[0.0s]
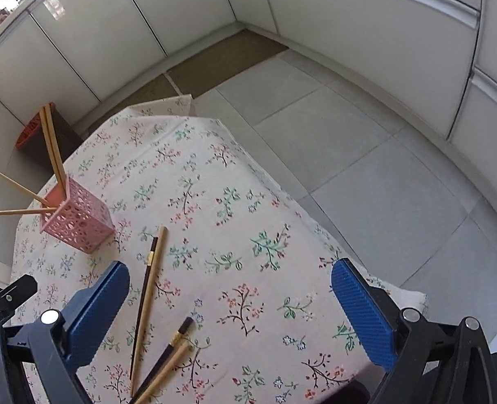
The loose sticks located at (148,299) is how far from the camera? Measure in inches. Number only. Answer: 11.1
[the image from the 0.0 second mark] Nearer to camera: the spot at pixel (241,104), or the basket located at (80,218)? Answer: basket located at (80,218)
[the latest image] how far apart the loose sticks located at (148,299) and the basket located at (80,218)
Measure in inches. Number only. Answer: 6.0
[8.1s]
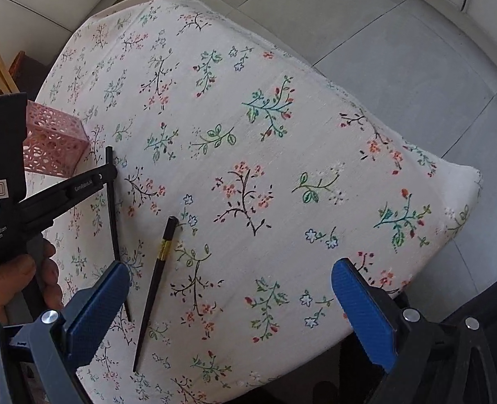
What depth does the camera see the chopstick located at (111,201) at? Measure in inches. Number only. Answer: 9.8
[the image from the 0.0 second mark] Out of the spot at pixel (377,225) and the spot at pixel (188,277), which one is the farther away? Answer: spot at pixel (377,225)
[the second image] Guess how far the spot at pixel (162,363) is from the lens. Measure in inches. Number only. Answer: 8.4
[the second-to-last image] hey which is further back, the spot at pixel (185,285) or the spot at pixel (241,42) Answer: spot at pixel (241,42)
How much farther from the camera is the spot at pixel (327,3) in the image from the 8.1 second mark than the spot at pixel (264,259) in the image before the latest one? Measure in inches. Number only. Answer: 6.5
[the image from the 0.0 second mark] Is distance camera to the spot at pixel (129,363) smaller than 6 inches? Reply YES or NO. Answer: NO
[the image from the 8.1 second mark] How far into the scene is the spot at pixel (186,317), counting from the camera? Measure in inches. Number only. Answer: 8.1
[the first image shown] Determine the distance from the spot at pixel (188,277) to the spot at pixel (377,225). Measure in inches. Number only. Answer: 16.6
